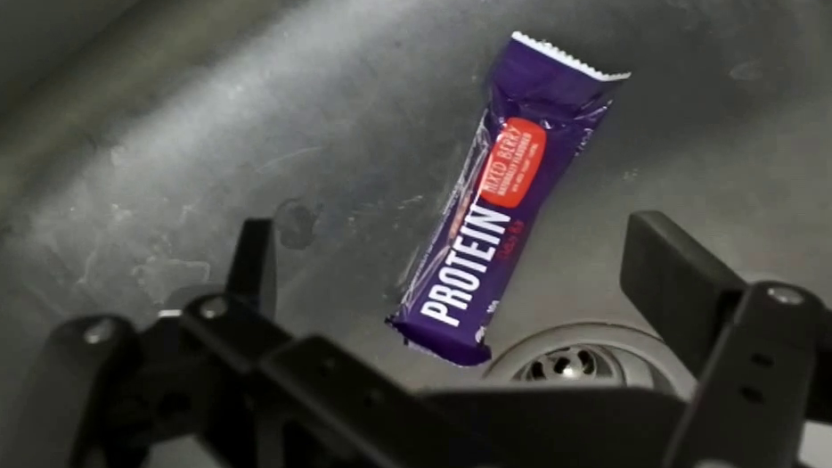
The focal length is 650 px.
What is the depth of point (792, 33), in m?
0.254
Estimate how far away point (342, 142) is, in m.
0.282
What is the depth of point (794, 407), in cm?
8.0
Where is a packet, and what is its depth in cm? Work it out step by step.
Location: (548, 105)
Edge pixels: (424, 349), (569, 55)
Apparent size = √((569 - 424)² + (349 - 55)²) = 328 px
True size ≈ 14.0 cm
Distance from the camera = focal length · true size / apparent size = 650 · 14.0 / 328 = 27.7 cm
